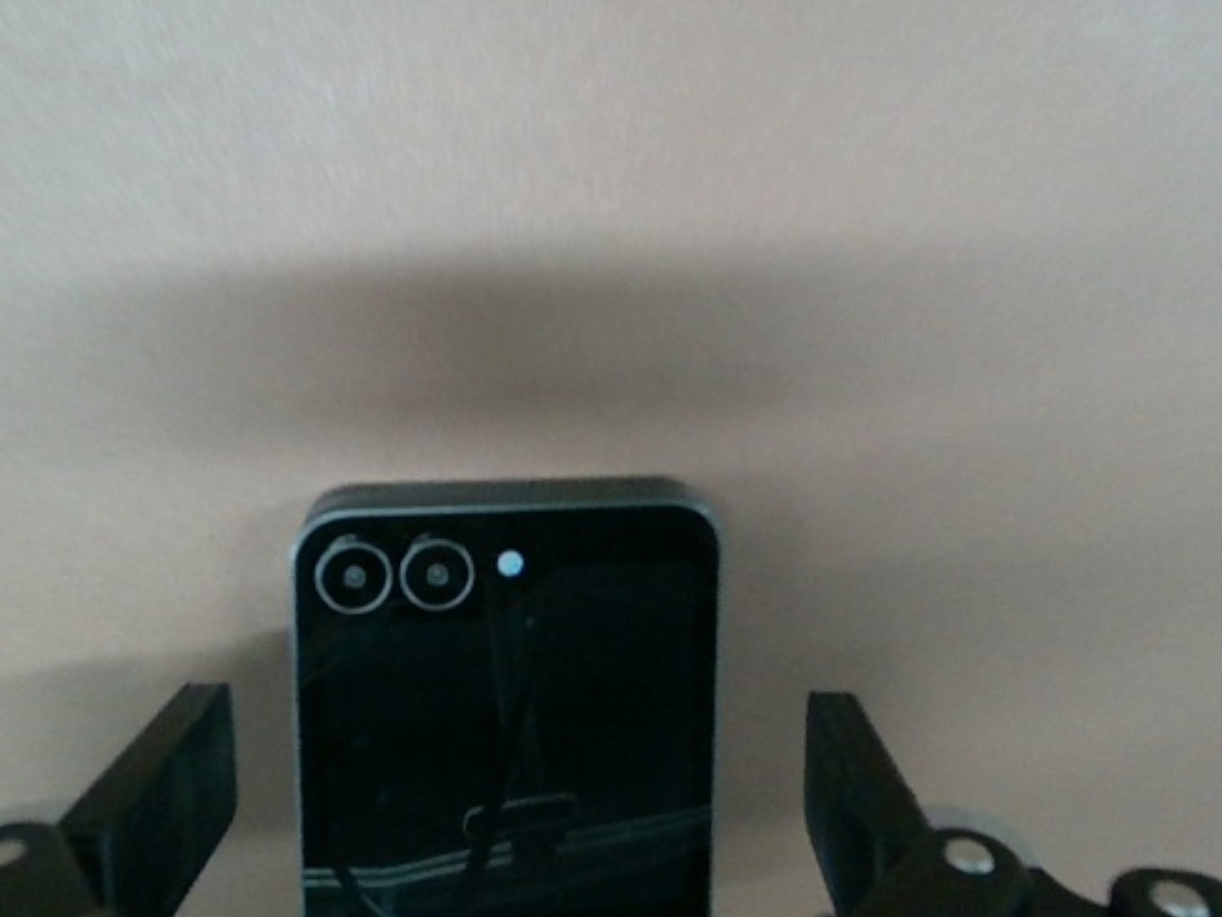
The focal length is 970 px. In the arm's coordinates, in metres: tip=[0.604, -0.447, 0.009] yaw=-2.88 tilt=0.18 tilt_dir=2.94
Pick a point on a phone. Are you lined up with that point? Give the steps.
Phone: pixel (507, 640)
Where the gripper would land: (521, 703)
Gap right in the picture ~ -0.002 m
Gap up in the picture ~ 0.011 m
Picture right, in the arm's axes = (cos(yaw), sin(yaw)) = (cos(-2.88), sin(-2.88)) = (-0.966, -0.259)
Picture up, in the arm's axes = (-sin(yaw), cos(yaw)) = (0.259, -0.966)
Move = gap right * picture right + gap up * picture up = -0.002 * (-0.966, -0.259) + 0.011 * (0.259, -0.966) = (0.005, -0.010) m
Target = tip + move = (0.604, -0.447) + (0.005, -0.010) = (0.609, -0.457) m
Distance to move = sqrt(0.005**2 + (-0.010)**2) = 0.011 m
Lined up (within 0.02 m)? 0.011 < 0.02, so yes
